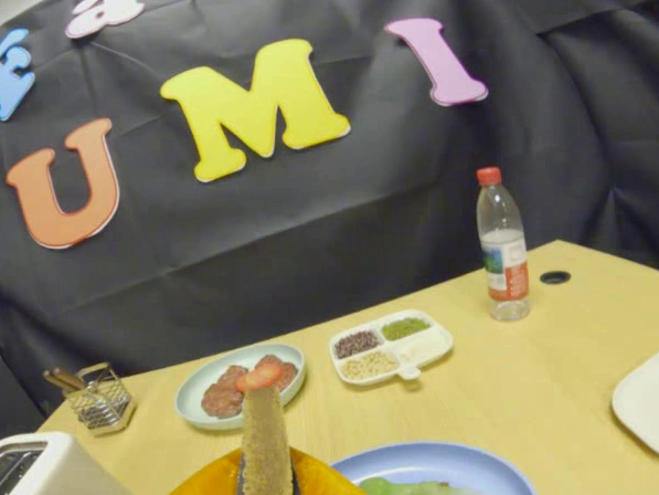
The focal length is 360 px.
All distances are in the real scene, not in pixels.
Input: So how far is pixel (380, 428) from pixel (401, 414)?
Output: 29 millimetres
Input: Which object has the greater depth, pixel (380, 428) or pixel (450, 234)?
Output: Pixel (450, 234)
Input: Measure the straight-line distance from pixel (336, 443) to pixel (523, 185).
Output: 838 millimetres
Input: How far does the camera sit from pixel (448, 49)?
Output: 750 millimetres
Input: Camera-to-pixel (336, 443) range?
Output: 313 millimetres
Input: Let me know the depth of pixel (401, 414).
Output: 336 millimetres
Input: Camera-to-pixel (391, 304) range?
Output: 673 millimetres
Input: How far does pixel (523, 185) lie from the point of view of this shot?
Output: 827 millimetres
